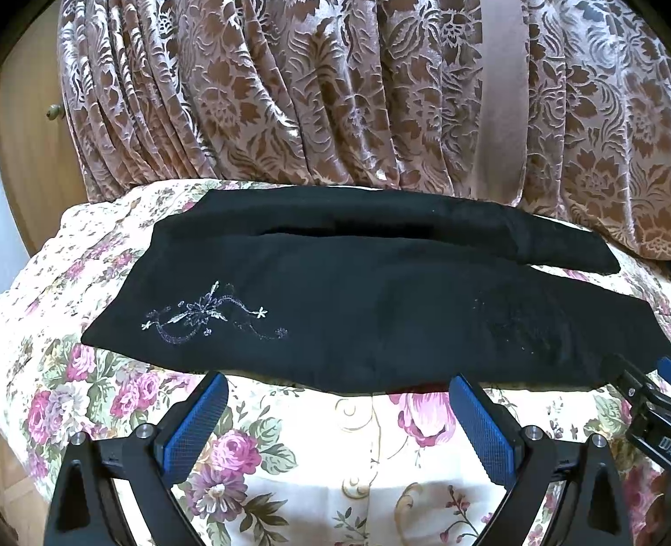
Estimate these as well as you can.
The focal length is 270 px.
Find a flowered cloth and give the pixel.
331,463
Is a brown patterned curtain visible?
yes
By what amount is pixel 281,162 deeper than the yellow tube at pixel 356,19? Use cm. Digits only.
not in this picture
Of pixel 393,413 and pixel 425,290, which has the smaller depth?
pixel 393,413
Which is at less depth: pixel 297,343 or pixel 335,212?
pixel 297,343
